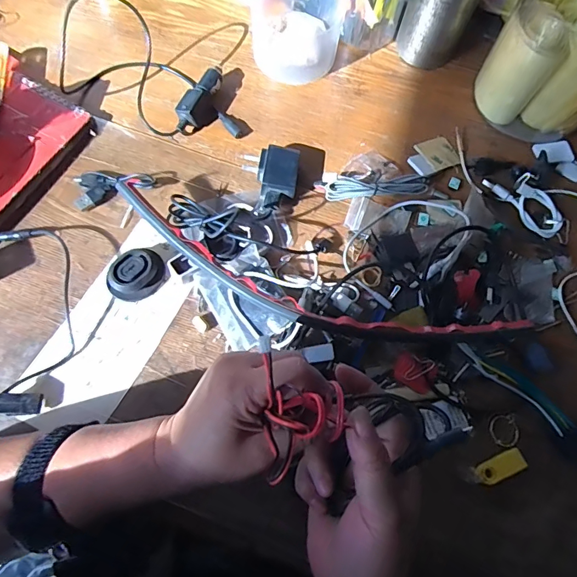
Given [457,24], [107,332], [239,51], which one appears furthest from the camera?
[239,51]

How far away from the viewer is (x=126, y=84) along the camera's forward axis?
466 millimetres

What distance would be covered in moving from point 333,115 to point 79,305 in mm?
317

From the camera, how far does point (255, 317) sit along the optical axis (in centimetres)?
37.7

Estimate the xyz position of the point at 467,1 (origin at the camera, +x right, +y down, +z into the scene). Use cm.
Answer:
(17.3, -27.8, 41.8)

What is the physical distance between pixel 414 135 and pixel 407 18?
5.00 inches

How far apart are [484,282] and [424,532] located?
0.698 ft

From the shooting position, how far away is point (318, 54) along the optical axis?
456mm

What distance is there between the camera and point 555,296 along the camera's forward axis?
398 mm

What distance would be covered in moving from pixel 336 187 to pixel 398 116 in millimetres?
121

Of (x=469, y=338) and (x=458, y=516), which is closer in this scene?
(x=458, y=516)

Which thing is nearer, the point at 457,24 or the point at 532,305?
the point at 532,305

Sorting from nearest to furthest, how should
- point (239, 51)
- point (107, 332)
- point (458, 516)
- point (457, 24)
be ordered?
point (458, 516)
point (107, 332)
point (457, 24)
point (239, 51)

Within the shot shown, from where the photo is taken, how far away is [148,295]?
0.381 meters

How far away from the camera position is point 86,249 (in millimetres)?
400

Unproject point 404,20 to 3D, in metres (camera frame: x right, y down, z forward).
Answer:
(0.126, -0.291, 0.468)

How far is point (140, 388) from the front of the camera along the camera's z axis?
0.359m

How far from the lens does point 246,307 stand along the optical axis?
38.0 centimetres

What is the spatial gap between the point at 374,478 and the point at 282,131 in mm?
355

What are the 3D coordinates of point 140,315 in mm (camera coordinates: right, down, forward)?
(-131, 24, 379)

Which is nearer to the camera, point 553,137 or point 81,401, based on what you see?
point 81,401

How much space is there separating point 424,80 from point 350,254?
236mm

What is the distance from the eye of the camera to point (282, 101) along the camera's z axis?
18.28 inches
